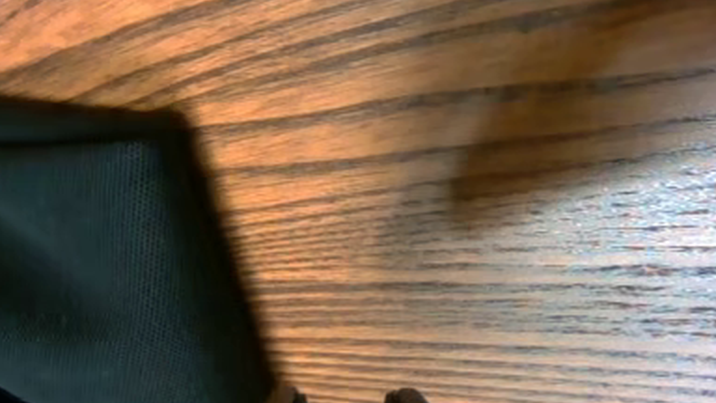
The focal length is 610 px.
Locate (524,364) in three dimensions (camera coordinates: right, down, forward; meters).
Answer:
(0.033, 0.032, 0.119)

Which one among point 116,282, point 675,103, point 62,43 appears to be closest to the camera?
point 675,103

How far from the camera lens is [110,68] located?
4.56 inches

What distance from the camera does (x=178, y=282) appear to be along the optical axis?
0.14 metres

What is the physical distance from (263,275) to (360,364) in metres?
0.03

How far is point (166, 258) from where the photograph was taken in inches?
5.15

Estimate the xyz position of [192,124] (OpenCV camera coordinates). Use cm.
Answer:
(-3.2, -1.5, 11.6)

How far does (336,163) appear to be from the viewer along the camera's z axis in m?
0.11

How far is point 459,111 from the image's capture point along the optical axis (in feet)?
0.30

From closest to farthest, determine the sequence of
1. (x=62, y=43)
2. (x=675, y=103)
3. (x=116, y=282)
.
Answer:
1. (x=675, y=103)
2. (x=62, y=43)
3. (x=116, y=282)

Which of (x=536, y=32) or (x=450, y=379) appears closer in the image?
(x=536, y=32)

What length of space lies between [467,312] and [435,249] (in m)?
0.02

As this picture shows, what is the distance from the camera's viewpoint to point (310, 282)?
130 millimetres

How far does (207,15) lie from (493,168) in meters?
0.05

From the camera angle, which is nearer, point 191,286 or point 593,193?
point 593,193

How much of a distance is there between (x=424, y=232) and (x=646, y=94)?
4.4 cm

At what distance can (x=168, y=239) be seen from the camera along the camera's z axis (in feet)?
0.42

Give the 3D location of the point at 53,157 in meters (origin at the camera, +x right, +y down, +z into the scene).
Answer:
(-0.064, -0.009, 0.125)

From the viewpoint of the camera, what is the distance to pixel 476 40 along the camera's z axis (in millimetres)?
85

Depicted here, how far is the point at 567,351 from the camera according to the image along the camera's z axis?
113 millimetres

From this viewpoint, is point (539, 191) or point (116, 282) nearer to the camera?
point (539, 191)

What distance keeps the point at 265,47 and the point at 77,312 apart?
0.303 feet
